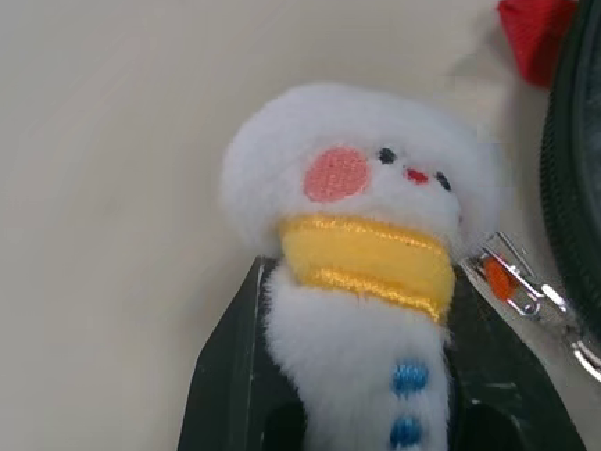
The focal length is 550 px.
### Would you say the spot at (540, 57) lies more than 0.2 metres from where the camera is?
No.

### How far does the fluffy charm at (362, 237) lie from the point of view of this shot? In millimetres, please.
72

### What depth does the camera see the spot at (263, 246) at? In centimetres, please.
8.4

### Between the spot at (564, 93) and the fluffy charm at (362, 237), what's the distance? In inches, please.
3.1

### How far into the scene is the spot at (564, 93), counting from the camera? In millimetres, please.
124

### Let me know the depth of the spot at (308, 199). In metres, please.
0.076

